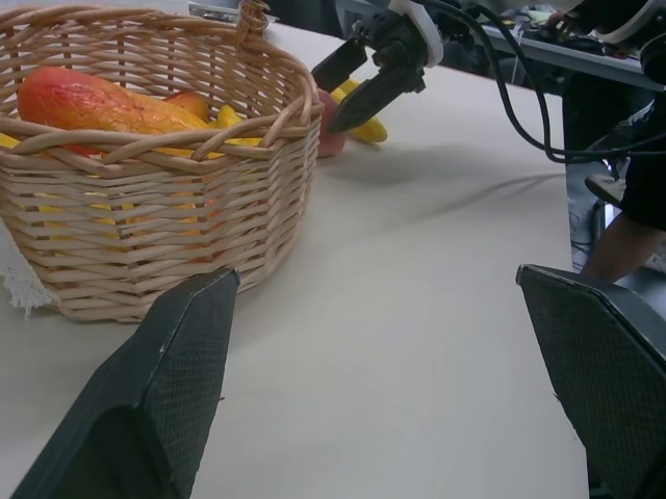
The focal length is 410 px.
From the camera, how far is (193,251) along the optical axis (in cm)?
18.3

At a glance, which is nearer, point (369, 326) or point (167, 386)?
point (167, 386)

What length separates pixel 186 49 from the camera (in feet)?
0.97

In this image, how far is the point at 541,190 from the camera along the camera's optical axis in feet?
1.28

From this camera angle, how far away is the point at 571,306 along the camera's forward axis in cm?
8.0

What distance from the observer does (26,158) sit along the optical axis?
132mm

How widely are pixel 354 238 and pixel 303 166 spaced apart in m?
0.09

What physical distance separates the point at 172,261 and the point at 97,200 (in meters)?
0.04

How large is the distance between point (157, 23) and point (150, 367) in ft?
0.97

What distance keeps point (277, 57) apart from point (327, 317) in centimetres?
17.9

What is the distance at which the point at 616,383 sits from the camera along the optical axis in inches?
2.64

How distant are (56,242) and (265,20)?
0.634ft

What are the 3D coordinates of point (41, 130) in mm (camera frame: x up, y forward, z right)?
(39, 130, -93)

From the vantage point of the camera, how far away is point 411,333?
0.23 meters

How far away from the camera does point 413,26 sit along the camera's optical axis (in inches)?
11.82

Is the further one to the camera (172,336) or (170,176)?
(170,176)

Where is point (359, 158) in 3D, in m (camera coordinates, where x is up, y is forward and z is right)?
(0.085, 0.376, 0.024)

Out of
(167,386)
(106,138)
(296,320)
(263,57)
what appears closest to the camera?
(167,386)

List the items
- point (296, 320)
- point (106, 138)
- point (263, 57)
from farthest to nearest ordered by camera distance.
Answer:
point (263, 57) → point (296, 320) → point (106, 138)

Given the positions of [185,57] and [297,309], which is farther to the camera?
[185,57]

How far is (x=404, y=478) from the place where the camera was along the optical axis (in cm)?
16.9

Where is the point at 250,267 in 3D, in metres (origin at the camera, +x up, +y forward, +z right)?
(-0.008, 0.208, -0.042)

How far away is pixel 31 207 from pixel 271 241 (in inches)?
3.97
